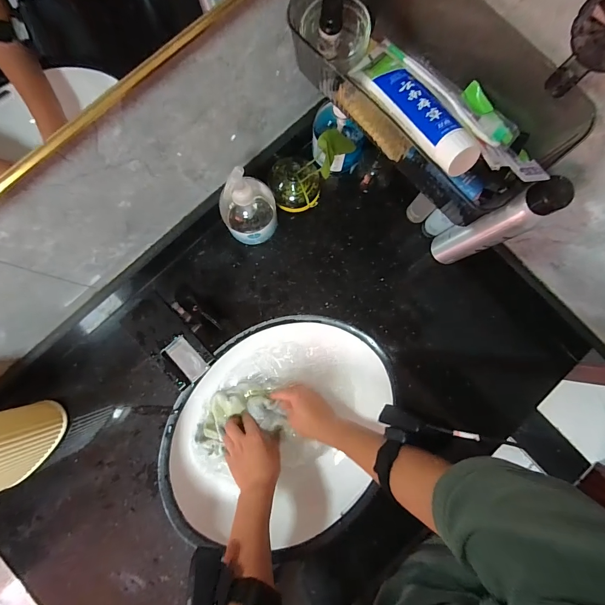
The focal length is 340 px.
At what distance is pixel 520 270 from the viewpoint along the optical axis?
1.688 ft

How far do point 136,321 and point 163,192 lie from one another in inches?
6.69

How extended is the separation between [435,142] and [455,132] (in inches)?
0.68

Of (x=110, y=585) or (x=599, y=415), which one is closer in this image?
(x=110, y=585)

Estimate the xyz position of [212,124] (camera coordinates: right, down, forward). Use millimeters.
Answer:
(-107, -213, 402)

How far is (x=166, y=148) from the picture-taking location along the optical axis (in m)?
0.381

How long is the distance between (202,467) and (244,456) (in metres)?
0.104

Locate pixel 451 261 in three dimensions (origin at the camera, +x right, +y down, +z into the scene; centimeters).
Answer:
(24.1, -6.6, 54.0)

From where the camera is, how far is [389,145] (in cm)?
37.3

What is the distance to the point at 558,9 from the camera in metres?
0.271

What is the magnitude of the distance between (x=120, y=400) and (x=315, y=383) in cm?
33.6

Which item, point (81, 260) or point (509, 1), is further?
point (81, 260)

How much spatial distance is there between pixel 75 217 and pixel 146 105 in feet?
0.462

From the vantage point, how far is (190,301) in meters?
0.475

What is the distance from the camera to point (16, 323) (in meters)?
0.418

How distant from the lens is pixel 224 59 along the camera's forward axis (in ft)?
1.125

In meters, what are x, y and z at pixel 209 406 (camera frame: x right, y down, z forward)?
(-0.174, 0.193, 0.625)

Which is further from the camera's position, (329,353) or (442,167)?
(329,353)

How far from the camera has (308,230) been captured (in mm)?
569

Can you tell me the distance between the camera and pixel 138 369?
21.15 inches

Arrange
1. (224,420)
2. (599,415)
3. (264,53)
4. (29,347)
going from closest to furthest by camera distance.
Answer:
(264,53) < (29,347) < (224,420) < (599,415)

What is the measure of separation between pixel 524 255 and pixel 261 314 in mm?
414

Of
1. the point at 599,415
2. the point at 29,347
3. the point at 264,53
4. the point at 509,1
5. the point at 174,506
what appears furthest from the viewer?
the point at 599,415
